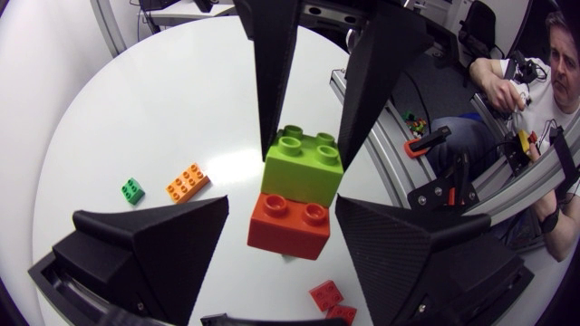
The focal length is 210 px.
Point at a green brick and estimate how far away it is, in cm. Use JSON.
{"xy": [303, 170], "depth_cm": 7.9}
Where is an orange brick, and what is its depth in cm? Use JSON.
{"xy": [192, 179], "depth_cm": 27.5}
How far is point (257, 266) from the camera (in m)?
0.232
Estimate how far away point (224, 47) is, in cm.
50.6
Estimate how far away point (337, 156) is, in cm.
8.2
